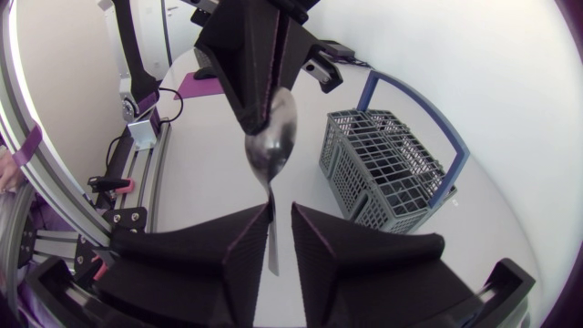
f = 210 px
please estimate depth for the surface at column 219, row 10
Answer in a sentence.
Answer:
The z-distance from the camera to the surface at column 219, row 10 is 4.1 inches.
how far away is the surface at column 199, row 222 from the camera in this shot
Answer in a sentence.
Answer:
The distance from the camera to the surface at column 199, row 222 is 12.3 inches.
For the log: distance between the surface at column 362, row 120 and the surface at column 139, row 9? Answer in a sentence.
Answer:
Measured point to point, the surface at column 362, row 120 and the surface at column 139, row 9 are 126.9 inches apart.
Need depth of the surface at column 408, row 46 from the camera. Answer in a sentence.
Answer:
The camera's distance to the surface at column 408, row 46 comes out to 26.6 inches.
Please compute the straight-line distance between the surface at column 437, row 20 and the surface at column 152, row 16. Answer in a sentence.
Answer:
The vector from the surface at column 437, row 20 to the surface at column 152, row 16 has a length of 121.7 inches.
